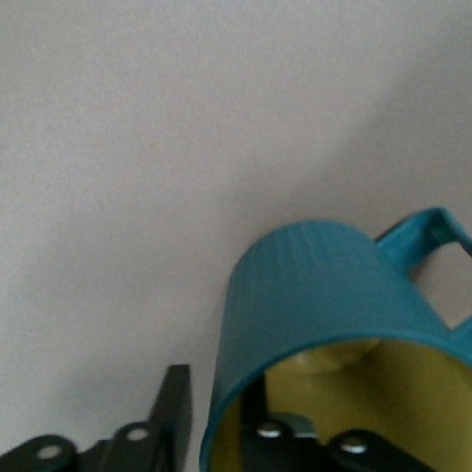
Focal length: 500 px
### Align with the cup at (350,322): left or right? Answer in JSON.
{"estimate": "right"}

